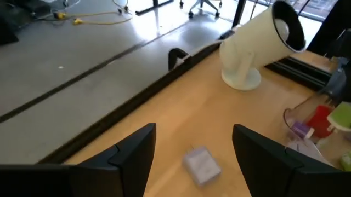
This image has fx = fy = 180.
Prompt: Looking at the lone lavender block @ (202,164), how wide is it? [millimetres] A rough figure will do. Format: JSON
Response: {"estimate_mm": 46}

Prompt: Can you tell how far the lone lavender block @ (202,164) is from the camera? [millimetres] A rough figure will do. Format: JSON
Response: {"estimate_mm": 295}

